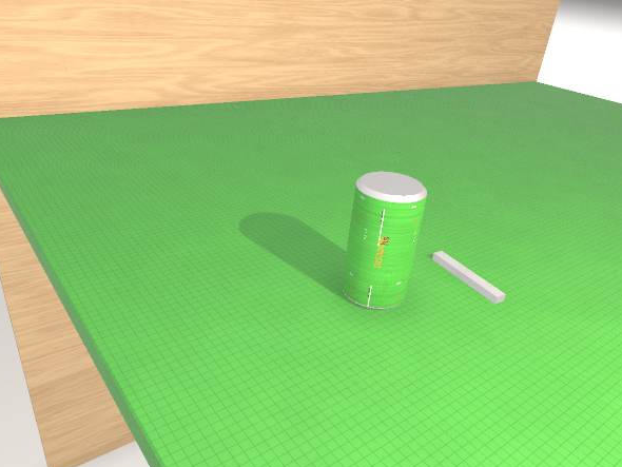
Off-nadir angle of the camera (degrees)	63
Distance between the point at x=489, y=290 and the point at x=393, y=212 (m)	0.164
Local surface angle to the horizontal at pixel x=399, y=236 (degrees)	90
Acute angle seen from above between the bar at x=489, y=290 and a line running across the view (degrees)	60
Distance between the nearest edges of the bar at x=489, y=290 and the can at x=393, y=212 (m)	0.076
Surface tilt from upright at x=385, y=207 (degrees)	0
